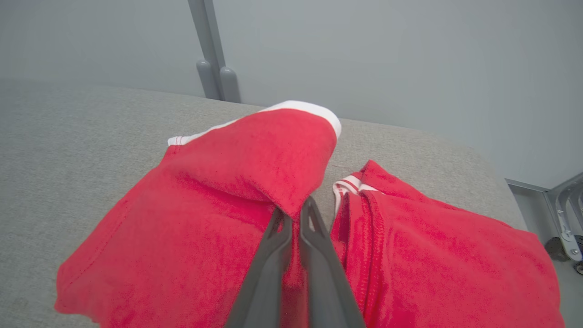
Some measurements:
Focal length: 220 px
Which is closest to the camera between the point at <122, 144> and the point at <69, 36>? Reply in plain English.
Answer: Between the point at <122, 144> and the point at <69, 36>, the one closer to the camera is the point at <122, 144>.
Camera distance of the point at <140, 58>? Measure in millimeters. Reply in plain English.
Answer: The distance between the lens and the point at <140, 58> is 601mm.
For the log: distance between the point at <430, 310> and the point at <122, 144>? Measure in millimeters. Reply in plain English.
Answer: Measured point to point, the point at <430, 310> and the point at <122, 144> are 332mm apart.
The point at <69, 36> is how far from the point at <101, 137>? Measure in millimeters. Reply in plain English.
Answer: The direct distance between the point at <101, 137> and the point at <69, 36> works out to 610mm.
how far away is the point at <101, 137> from the camera in this shot
Measure in millimeters. Reply in plain English.
Answer: The range from the camera to the point at <101, 137> is 256mm.
In this picture, how far from the camera is the point at <431, 143>? Measure in millimeters. Reply in plain English.
Answer: Along the camera's viewing axis, the point at <431, 143> is 312mm out.
In this image, which is closer: the point at <430, 310> or the point at <344, 144>? Reply in plain English.
Answer: Of the point at <430, 310> and the point at <344, 144>, the shallower in depth is the point at <430, 310>.
how far apart the point at <344, 144> and the point at <140, 58>
Measure in millimeters. Reply in plain English.
Answer: The estimated distance from the point at <140, 58> to the point at <344, 144> is 642mm.
